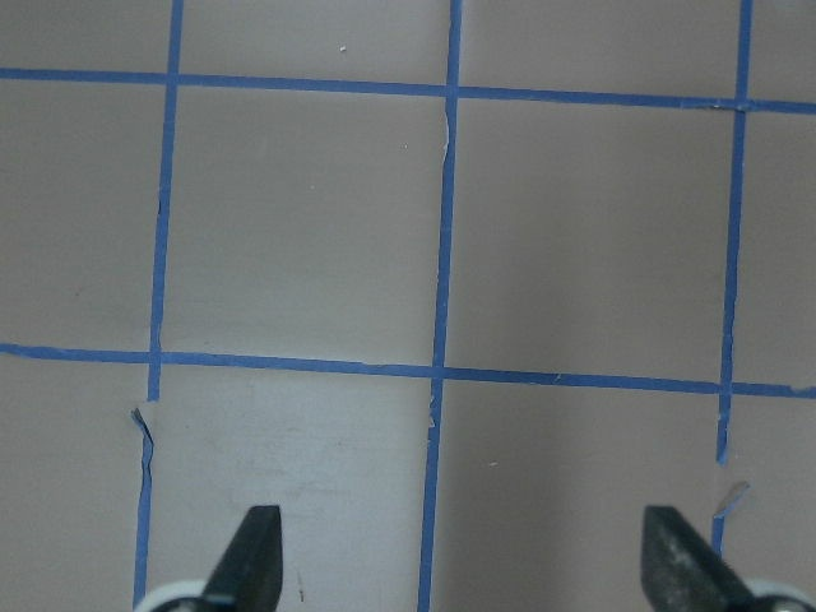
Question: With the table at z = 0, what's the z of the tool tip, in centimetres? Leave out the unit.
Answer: 34.1

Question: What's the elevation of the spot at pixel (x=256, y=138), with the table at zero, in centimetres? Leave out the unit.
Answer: 0.0

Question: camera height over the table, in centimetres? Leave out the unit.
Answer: 50.2

